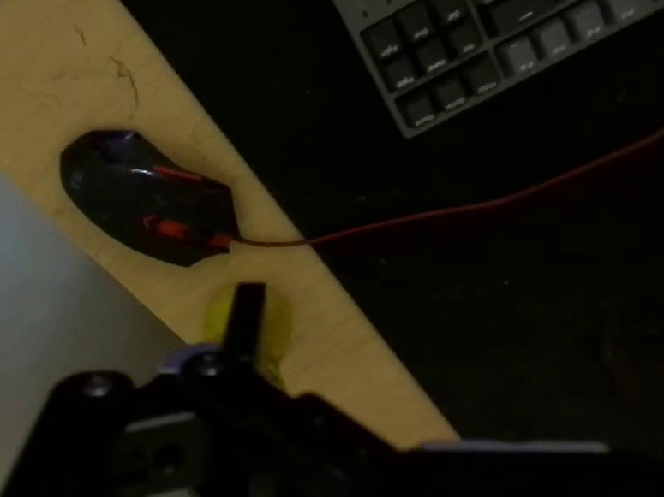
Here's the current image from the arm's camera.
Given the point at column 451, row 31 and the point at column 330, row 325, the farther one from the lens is the point at column 330, row 325.
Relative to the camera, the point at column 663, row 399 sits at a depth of 13.7 cm.
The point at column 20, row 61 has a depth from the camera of 36.4 cm.
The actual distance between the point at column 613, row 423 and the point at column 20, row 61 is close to 52.4 cm.
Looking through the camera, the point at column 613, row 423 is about 53.9 cm away.
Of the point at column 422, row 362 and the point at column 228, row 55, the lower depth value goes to the point at column 228, row 55.
